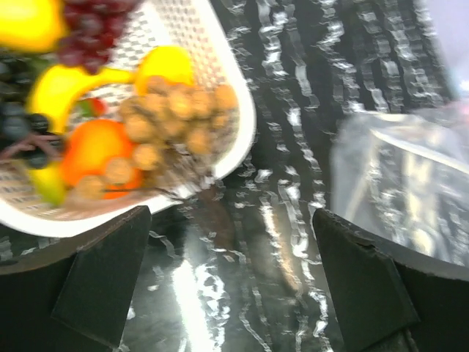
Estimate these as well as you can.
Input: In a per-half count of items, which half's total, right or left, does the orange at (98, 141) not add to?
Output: right
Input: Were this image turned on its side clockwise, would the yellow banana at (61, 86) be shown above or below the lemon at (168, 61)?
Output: above
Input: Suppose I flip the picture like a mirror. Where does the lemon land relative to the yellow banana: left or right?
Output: left
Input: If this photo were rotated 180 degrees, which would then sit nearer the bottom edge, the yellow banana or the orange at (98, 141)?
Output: the yellow banana
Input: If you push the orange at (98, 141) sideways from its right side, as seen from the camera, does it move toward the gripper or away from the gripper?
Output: away from the gripper
